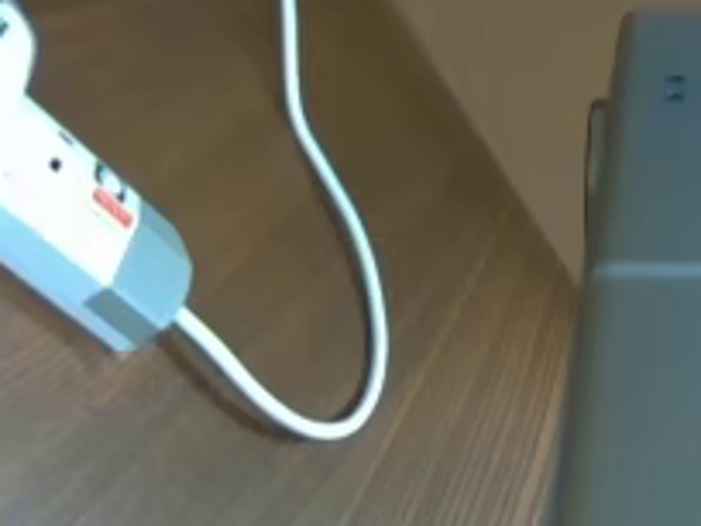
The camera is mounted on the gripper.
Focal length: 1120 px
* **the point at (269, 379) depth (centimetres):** 55
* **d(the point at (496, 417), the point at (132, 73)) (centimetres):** 30
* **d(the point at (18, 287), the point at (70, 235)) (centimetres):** 3
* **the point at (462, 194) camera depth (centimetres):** 82
